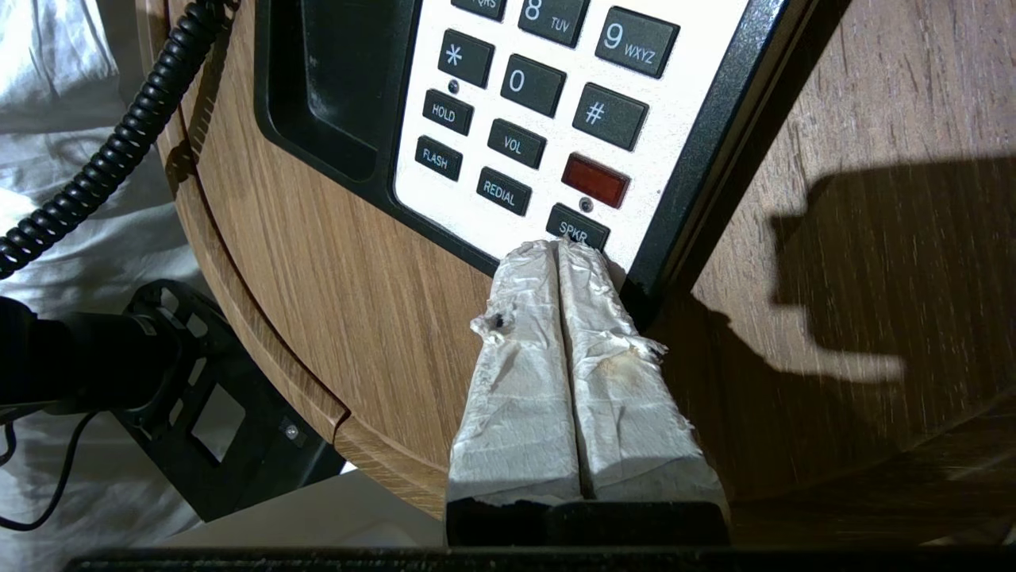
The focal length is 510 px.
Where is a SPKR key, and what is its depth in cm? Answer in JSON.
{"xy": [579, 226], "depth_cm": 11.8}
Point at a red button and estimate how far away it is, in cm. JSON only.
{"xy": [595, 180], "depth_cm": 11.3}
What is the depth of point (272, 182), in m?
0.234
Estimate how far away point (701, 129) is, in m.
0.097
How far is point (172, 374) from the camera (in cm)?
47.0
